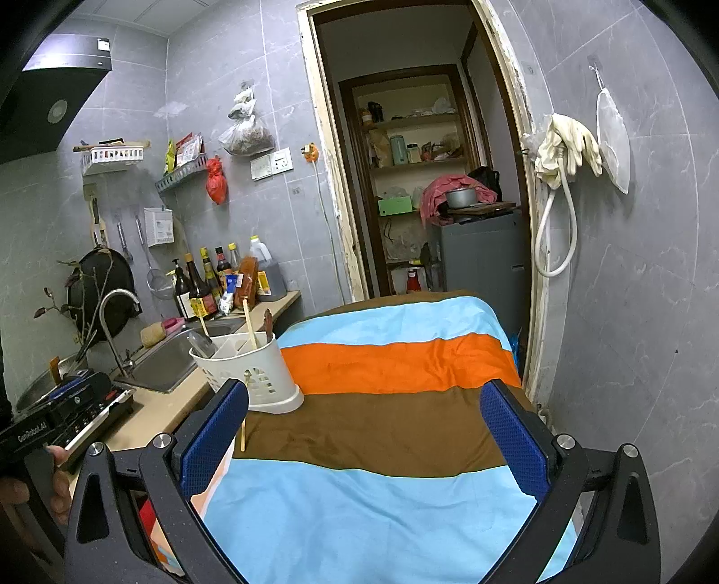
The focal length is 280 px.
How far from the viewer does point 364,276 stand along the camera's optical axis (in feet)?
3.523

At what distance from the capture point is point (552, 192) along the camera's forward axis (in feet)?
2.242

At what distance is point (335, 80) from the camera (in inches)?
67.71

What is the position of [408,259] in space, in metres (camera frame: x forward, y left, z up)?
(2.190, -0.381, 0.350)

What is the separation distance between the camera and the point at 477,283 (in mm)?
1312

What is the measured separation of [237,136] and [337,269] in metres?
0.639

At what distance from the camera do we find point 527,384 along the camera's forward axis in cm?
109.4

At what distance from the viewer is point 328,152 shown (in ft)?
2.849

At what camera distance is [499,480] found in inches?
9.07

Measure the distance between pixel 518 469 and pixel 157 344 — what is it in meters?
1.106

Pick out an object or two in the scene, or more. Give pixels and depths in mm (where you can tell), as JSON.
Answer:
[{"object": "gold spoon", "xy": [243, 431]}, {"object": "caddy", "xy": [259, 373], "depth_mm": 400}]

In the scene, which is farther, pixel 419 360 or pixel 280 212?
pixel 280 212

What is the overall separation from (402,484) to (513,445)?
9.47 inches

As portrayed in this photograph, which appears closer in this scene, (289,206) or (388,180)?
(289,206)

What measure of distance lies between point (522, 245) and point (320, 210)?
1009 millimetres

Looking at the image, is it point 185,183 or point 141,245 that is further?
point 185,183

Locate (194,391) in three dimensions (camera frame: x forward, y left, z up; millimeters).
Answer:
(509, 369, -197)

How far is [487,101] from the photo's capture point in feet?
4.261
